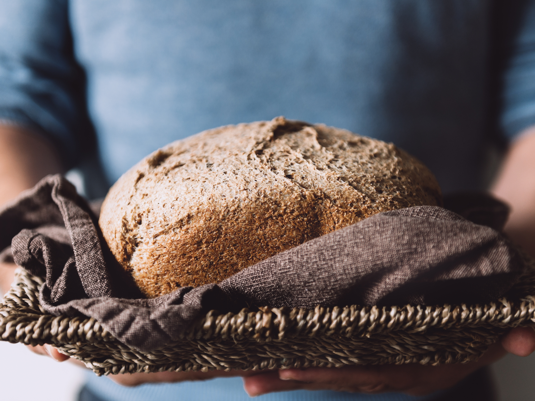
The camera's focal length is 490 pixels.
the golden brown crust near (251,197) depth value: 29.5 cm.
